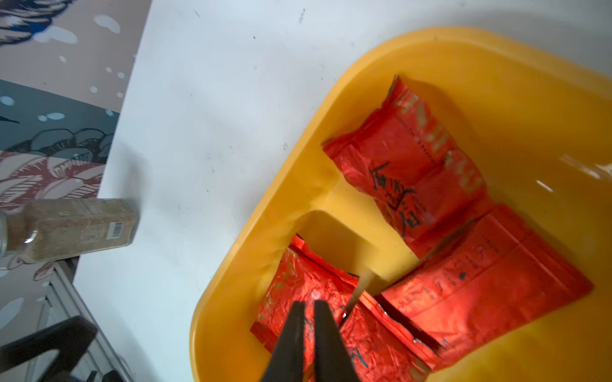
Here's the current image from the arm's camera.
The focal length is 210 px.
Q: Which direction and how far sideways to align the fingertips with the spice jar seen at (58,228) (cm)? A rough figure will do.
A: 25 cm to the left
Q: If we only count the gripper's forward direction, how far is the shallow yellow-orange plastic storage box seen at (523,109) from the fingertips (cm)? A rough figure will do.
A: ~4 cm
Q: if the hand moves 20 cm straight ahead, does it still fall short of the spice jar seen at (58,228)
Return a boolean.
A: false
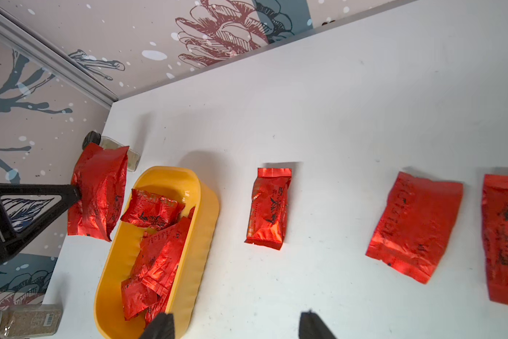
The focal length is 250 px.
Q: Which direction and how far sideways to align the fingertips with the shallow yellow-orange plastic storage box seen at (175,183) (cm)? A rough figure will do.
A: 10 cm to the left
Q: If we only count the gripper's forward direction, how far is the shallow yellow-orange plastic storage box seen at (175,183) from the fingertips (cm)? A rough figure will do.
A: ~31 cm
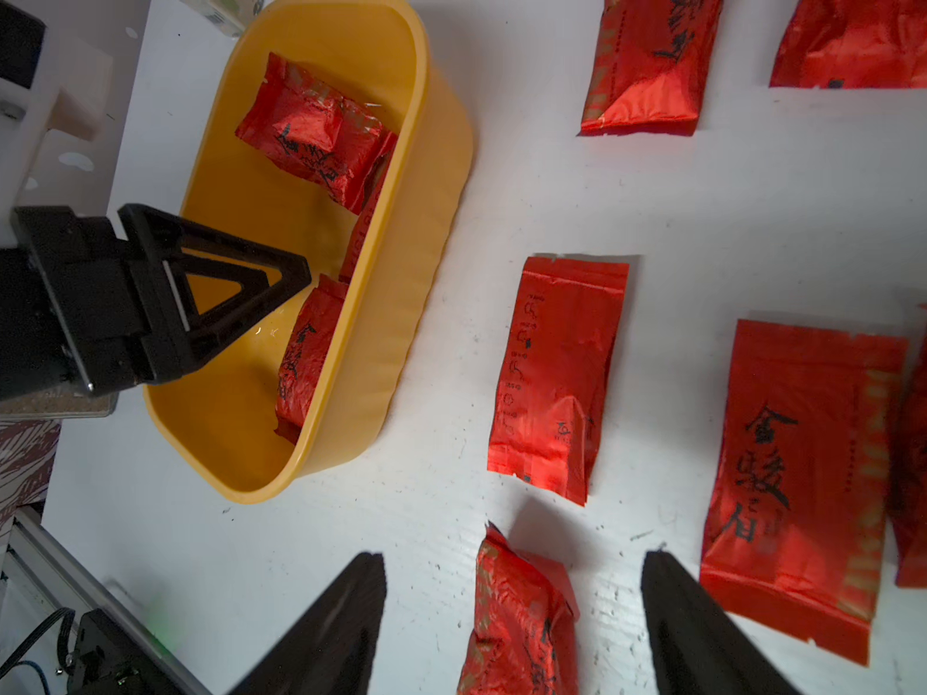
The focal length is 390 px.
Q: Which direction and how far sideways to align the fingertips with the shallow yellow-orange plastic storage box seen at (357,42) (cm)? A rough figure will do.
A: 9 cm to the left
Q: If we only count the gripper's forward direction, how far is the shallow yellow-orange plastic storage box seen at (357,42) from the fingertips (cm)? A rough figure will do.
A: ~21 cm
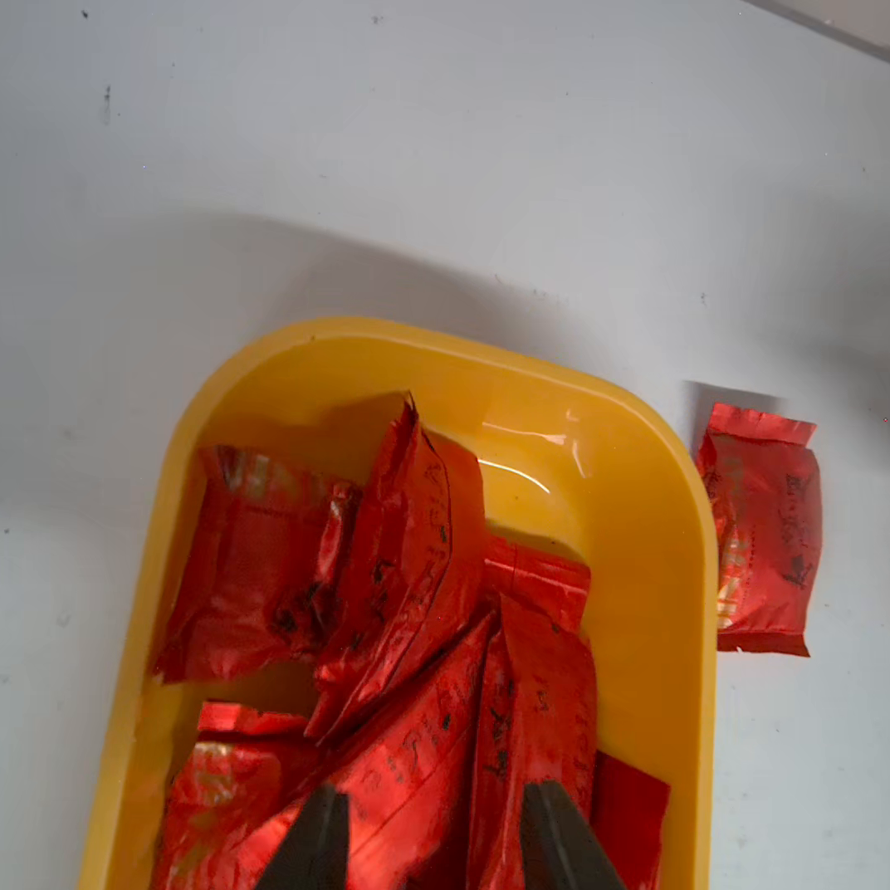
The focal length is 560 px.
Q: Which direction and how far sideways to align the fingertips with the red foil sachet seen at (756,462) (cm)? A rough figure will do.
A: 14 cm to the right
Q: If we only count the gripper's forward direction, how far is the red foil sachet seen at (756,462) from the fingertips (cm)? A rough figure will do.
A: ~17 cm
